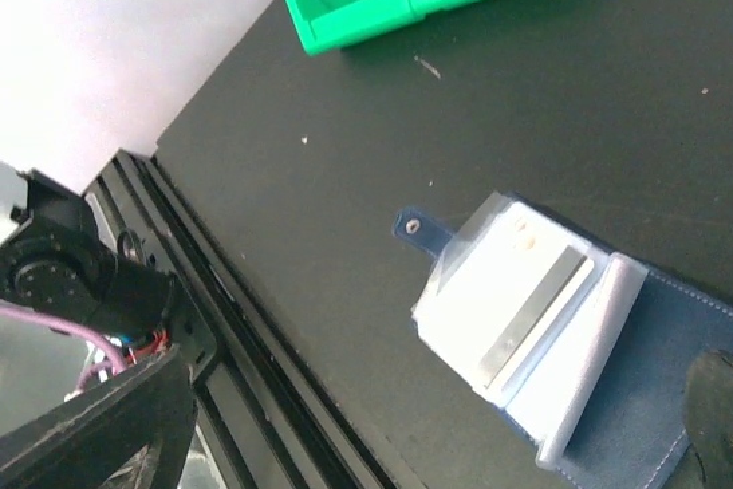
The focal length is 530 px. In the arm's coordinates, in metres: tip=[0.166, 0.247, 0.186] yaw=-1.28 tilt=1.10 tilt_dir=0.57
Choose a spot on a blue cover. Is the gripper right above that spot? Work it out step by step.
Blue cover: pixel (626, 446)
Going straight down, the gripper lands at: (629, 467)
Offset right in the image ≈ 0.000 m
Offset up in the image ≈ 0.008 m
Image right, in the arm's axes = (cos(yaw), sin(yaw)) = (cos(-1.28), sin(-1.28)) = (0.287, -0.958)
Image up, in the arm's axes = (-sin(yaw), cos(yaw)) = (0.958, 0.287)
Move = offset right · image right + offset up · image up = 0.000 · (0.287, -0.958) + 0.008 · (0.958, 0.287) = (0.008, 0.002) m
Target = tip + move = (0.166, 0.247) + (0.008, 0.002) = (0.174, 0.249) m
Distance to move = √(0.008² + 0.002²) = 0.008 m
Lined up (within 0.02 m)? 0.008 < 0.02, so yes
